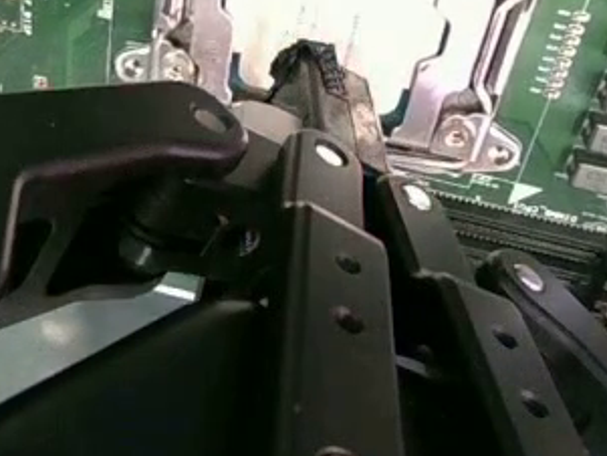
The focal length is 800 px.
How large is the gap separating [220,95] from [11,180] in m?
0.114

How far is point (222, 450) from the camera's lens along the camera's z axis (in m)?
0.075

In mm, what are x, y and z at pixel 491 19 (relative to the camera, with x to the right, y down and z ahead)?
(41, -46, 175)

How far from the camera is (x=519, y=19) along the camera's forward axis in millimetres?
175

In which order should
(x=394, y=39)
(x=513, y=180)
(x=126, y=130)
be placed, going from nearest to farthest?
1. (x=126, y=130)
2. (x=394, y=39)
3. (x=513, y=180)

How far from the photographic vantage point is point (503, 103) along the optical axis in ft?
0.632

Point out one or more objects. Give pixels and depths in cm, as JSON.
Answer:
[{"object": "cpu", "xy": [335, 1], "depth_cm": 17.5}]

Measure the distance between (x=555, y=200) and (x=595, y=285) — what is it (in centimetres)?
2.4

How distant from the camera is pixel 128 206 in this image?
0.361 ft

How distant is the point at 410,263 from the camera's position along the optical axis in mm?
112

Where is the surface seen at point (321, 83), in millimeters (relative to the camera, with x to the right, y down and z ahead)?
(3, -28, 152)

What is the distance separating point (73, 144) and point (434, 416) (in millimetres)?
53

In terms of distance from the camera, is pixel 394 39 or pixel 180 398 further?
pixel 394 39

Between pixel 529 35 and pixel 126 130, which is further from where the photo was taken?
pixel 529 35

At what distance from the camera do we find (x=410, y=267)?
4.41 inches

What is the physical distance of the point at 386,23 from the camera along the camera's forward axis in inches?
6.97

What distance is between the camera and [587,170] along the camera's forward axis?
0.629ft

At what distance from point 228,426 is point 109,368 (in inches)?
0.49
